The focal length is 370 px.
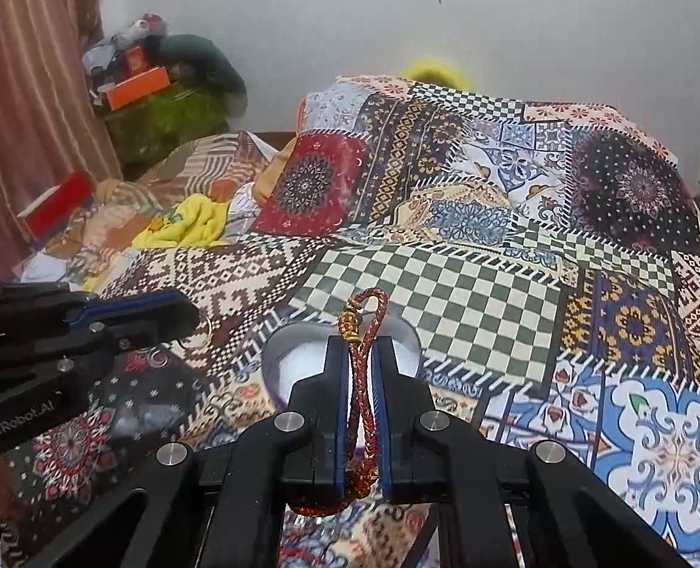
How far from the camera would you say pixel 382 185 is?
577mm

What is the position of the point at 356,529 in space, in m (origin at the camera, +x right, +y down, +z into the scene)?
(0.003, 0.132, 0.169)

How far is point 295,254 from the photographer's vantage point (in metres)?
0.35

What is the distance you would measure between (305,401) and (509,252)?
0.27 meters

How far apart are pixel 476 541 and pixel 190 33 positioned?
2.02 m

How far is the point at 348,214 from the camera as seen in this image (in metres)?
0.57

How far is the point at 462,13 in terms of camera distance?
100.4cm

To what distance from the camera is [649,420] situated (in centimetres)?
18.0

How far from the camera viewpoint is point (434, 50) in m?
1.15

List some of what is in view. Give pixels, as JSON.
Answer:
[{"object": "red braided cord bracelet", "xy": [364, 401]}]

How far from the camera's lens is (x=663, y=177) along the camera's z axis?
45.5 centimetres

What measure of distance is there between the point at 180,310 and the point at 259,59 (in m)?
1.65

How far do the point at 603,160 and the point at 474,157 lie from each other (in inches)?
9.44

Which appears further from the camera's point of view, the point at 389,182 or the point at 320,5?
the point at 320,5

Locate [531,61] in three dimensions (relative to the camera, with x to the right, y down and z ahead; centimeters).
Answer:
(64.0, -76.6, 102.6)

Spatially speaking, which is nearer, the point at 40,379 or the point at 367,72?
the point at 40,379

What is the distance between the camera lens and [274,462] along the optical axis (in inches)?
2.70

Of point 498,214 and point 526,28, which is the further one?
point 526,28
